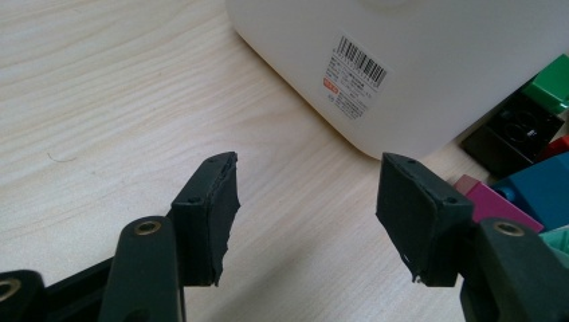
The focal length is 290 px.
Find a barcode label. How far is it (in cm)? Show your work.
Location: (350, 52)
Edges: (340, 44), (382, 80)
Span in the image = √((382 - 340)² + (80 - 44)²) = 55 px
Real span ≈ 2.4 cm
Distance = focal length × real span / span in the image = 290 × 2.4 / 55 = 12.7 cm
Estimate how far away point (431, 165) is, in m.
0.173
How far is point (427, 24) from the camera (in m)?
0.093
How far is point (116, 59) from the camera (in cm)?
18.1
